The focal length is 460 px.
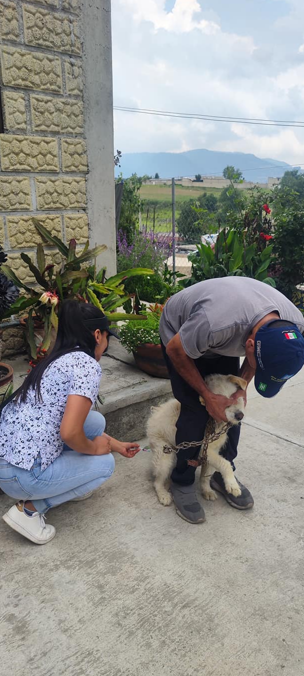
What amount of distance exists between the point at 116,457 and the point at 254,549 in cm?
135

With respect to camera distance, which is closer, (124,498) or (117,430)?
(124,498)

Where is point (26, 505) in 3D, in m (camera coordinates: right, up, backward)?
(-0.71, -0.95, -2.61)

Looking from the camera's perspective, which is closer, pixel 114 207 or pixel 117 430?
pixel 117 430

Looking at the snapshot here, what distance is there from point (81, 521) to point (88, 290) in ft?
6.96

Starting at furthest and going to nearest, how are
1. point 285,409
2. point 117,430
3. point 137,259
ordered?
point 137,259
point 285,409
point 117,430

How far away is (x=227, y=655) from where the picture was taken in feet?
6.52

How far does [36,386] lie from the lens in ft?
7.96

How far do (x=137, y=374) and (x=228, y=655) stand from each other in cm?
249

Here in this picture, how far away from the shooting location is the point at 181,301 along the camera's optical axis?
9.13 feet

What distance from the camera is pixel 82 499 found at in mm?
3038

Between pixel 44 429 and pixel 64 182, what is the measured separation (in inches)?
116

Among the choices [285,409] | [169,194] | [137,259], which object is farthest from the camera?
[169,194]

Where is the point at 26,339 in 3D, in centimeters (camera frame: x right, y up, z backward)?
(-119, -1, -439)

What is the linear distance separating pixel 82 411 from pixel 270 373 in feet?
3.11

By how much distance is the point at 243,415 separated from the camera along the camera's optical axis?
8.85ft

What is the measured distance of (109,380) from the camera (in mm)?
4018

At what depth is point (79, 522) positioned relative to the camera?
2.82 meters

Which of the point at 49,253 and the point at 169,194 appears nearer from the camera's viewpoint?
the point at 49,253

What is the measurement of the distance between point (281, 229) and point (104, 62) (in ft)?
12.5

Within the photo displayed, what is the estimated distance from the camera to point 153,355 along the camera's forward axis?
402 centimetres

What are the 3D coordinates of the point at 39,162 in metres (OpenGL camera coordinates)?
(-1.05, 1.63, -4.33)

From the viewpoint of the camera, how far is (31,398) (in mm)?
2446
